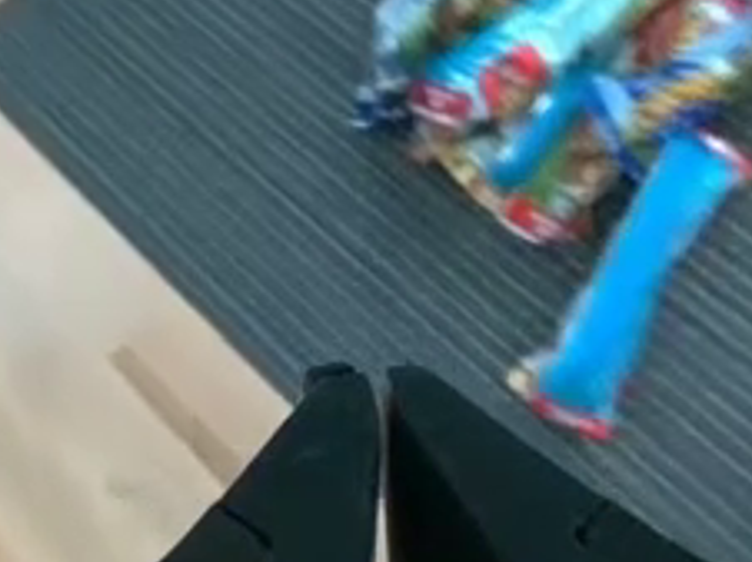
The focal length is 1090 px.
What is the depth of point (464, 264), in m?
0.448
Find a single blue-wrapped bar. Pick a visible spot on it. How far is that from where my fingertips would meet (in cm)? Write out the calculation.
Where the fingertips would meet: at (397, 426), depth: about 10.9 cm
Single blue-wrapped bar: at (637, 271), depth: about 39.5 cm
Ahead = object depth - fingertip depth = 39.5 - 10.9 = 28.6 cm
Right of the fingertips: about 11.5 cm
Down from the fingertips: about -0.8 cm
Total distance = sqrt(ahead^2 + right^2 + down^2) = sqrt(28.6^2 + 11.5^2 + (-0.8)^2) = 30.8 cm
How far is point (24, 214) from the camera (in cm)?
52.6
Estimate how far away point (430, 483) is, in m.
0.081
